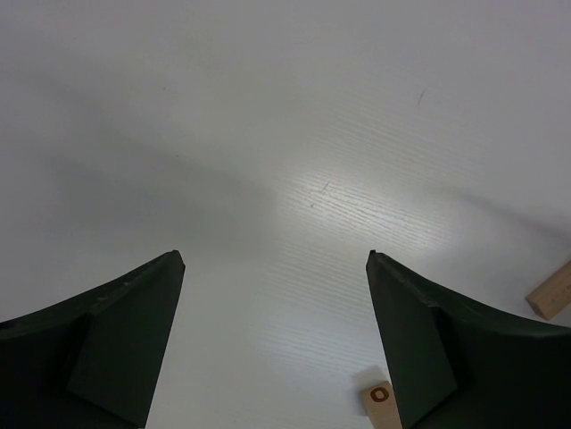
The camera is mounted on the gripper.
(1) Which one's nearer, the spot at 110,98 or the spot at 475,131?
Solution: spot at 110,98
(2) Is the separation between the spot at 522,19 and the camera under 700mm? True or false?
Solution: true
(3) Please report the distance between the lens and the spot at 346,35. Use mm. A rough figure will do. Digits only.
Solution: 286
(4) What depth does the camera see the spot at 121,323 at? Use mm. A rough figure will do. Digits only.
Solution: 96
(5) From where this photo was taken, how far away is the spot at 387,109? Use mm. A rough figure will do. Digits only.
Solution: 300
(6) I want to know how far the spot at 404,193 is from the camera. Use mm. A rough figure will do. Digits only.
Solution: 312
